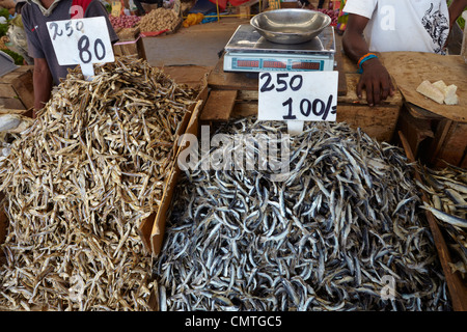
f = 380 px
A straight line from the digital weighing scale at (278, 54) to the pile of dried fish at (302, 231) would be 56.5 cm long.
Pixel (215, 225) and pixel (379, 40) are 121.9 cm apart.
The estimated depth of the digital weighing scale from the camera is 117.2 cm.
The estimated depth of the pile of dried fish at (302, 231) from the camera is 91.2 cm.
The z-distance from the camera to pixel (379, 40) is 168.3 cm.
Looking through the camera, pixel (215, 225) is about 96.5 cm away.
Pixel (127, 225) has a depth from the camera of 98.7 cm.
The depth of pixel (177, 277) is 97.1 cm.
